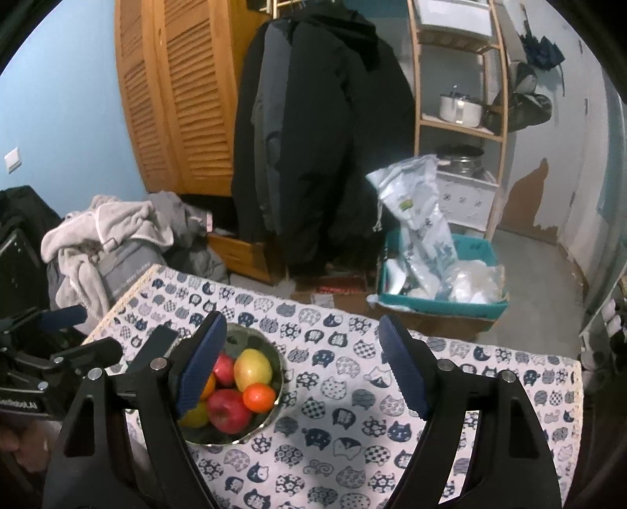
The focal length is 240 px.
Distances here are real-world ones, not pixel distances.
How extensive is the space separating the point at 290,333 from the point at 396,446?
0.29 m

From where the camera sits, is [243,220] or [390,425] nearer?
[390,425]

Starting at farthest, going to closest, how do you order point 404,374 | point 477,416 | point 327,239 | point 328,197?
point 327,239 > point 328,197 > point 477,416 > point 404,374

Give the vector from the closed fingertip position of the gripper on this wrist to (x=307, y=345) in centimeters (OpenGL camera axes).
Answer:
(0.6, -13.2, -29.3)

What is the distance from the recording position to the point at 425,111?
0.74m

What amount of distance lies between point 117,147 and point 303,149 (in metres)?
1.03

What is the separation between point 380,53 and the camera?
0.56 m

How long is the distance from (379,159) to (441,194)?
0.816 feet

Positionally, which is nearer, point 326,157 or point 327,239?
point 326,157

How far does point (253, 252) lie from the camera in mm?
967

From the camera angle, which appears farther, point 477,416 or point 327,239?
point 327,239

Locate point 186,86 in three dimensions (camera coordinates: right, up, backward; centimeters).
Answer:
(-40.8, 58.6, -62.5)

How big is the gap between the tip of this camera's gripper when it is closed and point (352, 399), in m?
0.29

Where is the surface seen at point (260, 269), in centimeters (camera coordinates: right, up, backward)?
(-18.2, -6.8, -100.9)

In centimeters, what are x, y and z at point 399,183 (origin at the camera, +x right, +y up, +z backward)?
(22.0, 16.0, -50.6)

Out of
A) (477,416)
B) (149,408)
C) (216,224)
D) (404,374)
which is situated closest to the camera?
(149,408)

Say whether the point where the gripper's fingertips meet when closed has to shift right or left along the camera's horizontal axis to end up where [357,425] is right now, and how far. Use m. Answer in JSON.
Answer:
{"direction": "right", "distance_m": 0.082}

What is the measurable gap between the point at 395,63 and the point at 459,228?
63.7cm

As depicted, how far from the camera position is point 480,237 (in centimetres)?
64.7

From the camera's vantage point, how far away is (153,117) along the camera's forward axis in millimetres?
760

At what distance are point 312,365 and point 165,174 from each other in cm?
101.2

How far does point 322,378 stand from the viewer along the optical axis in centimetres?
35.2

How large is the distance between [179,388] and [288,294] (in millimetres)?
957

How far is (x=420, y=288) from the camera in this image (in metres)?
0.56

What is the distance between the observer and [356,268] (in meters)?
0.89

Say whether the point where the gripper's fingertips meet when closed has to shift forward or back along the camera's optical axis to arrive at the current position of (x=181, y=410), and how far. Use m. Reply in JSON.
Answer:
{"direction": "back", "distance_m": 0.068}

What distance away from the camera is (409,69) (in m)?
0.67
